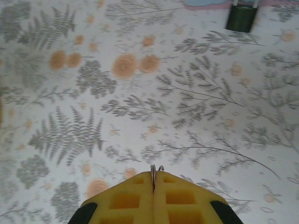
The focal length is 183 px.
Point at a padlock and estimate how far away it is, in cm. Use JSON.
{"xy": [241, 18], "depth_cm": 21.9}
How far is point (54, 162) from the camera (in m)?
0.299
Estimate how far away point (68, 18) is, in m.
0.354
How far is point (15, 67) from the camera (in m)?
0.381
